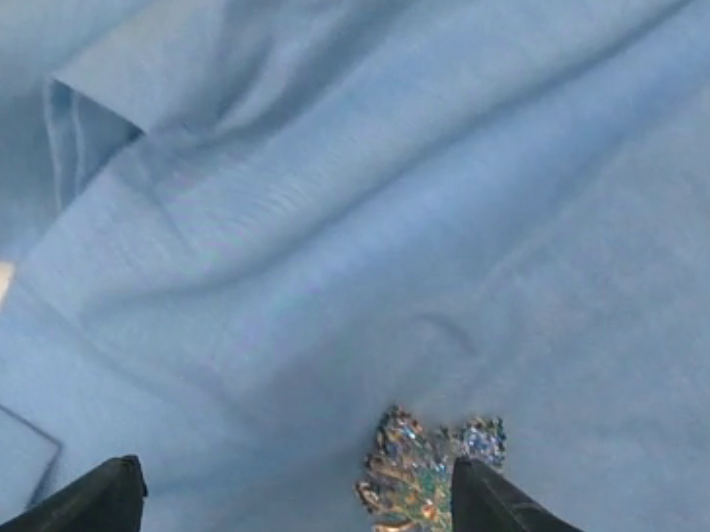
Compute the distance along the gripper's forward axis from the finger tips to the brooch near (405, 493). In centimeters, please. Format: JSON
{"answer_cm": 1.4}

How far are the pincers' tips from the garment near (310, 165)? In centimeters, please. Format: JSON
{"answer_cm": 6.6}

Is the gripper lined up with the brooch near (405, 493) to within 2 centimetres? Format: JSON
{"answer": false}

